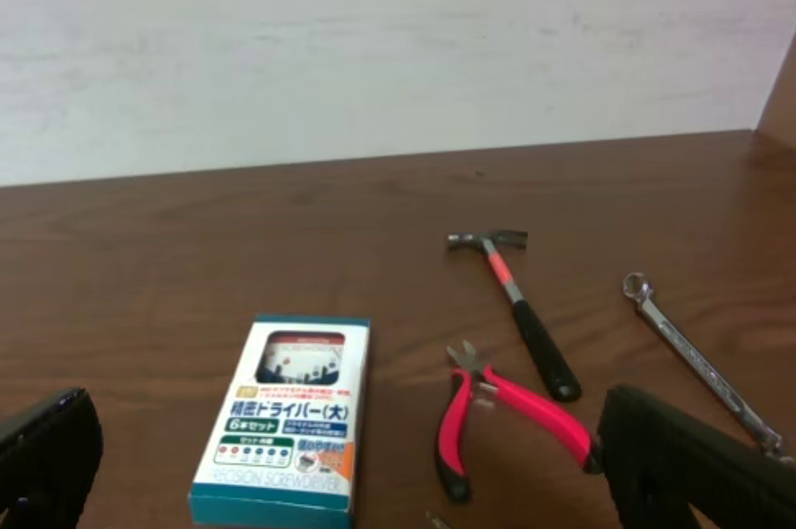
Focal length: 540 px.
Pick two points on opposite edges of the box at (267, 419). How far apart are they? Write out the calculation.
Real size ≈ 7.5 cm
Edges: (218, 415), (357, 428)
Size in the image = sqrt((357 - 218)^2 + (428 - 415)^2) = 140 px
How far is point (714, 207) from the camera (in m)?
0.485
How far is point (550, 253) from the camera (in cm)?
43.6
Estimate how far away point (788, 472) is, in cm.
6.3
